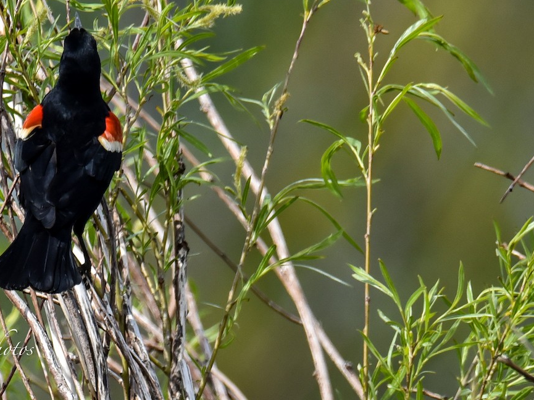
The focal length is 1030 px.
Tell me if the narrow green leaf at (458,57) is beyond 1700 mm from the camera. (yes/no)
no
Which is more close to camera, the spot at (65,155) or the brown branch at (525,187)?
brown branch at (525,187)
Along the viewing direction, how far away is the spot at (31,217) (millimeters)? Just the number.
785
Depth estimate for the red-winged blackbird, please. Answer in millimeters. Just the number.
834
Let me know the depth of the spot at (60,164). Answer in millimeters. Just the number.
846
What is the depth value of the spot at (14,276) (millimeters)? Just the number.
709
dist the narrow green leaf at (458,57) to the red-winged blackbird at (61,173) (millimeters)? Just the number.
327
